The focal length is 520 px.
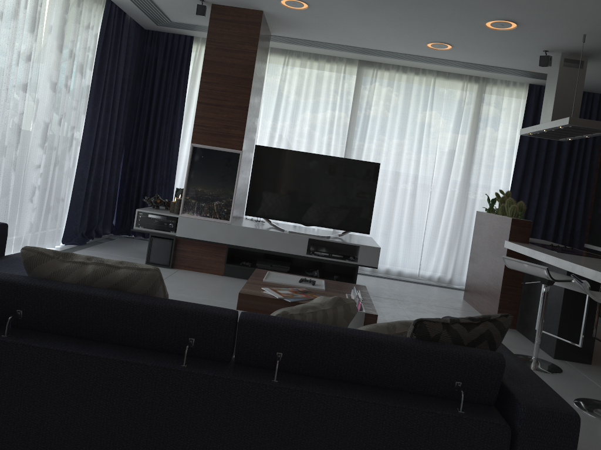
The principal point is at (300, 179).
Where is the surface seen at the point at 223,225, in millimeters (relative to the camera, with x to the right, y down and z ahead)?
(-720, 443, 4872)

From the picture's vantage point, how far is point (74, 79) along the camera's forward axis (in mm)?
4950

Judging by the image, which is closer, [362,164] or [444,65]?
[362,164]

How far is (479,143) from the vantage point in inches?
248

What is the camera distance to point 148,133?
254 inches

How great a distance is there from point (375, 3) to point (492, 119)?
2.76 metres

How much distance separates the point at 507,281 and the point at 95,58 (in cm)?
449

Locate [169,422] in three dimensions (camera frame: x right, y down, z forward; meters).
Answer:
(-0.38, 0.71, 1.52)

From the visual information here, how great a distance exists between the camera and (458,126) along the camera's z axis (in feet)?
20.5

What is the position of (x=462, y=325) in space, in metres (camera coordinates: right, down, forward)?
(0.52, 0.47, 1.67)

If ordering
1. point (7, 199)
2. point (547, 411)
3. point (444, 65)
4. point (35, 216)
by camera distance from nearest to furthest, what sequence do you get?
point (547, 411) → point (7, 199) → point (35, 216) → point (444, 65)

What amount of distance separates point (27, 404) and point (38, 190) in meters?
3.44

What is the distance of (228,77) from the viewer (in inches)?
194

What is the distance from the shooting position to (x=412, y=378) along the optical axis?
158cm

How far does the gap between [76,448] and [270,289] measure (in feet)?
5.39

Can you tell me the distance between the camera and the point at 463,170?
20.7 ft

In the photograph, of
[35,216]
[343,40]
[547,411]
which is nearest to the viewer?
[547,411]

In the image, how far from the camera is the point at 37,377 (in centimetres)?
153

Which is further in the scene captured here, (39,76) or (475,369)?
(39,76)

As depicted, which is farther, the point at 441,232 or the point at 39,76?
the point at 441,232

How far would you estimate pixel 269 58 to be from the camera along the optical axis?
6.42 meters

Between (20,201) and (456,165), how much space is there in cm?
470

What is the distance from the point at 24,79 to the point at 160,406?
3445mm
